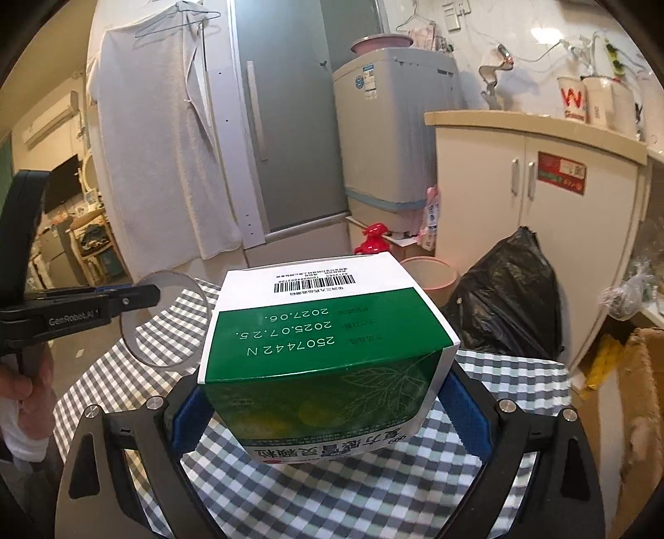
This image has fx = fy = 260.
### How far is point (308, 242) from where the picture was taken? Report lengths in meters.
1.369 meters, roughly.

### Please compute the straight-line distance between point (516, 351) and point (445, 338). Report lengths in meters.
I'd say 0.621 meters.

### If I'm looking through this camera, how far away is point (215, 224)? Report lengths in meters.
Close to 1.056 meters.

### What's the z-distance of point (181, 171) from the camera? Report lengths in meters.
It's about 0.880 meters away.

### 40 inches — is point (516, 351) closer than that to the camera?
yes

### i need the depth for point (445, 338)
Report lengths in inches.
It's 3.3 inches away.

